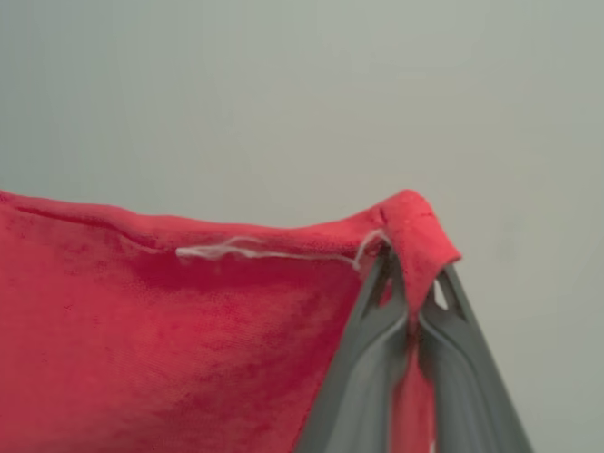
Can you tell if the point at x=590, y=382 is more than 0.18m away from the camera? yes
Tell me how far into the scene the point at x=558, y=339 sits, measured from the camera. In metres, please. Use a full sentence. The distance from the camera to the point at x=558, y=339 comes out to 0.41m.
Depth to the point at x=36, y=81, please. In metres, please. Use a full sentence. In this image, the depth of the point at x=36, y=81 is roughly 0.60m.
What's the z-distance of the point at x=536, y=328 from the camera? In metres, please. Tell me briefly. The point at x=536, y=328 sits 0.42m from the camera.
Is the point at x=603, y=112 at a shallower depth than the point at x=100, y=17? yes
Between the point at x=100, y=17 and the point at x=558, y=339, what's the distance? In metres, please. Use a full sentence. distance from the point at x=100, y=17 to the point at x=558, y=339 is roughly 0.62m
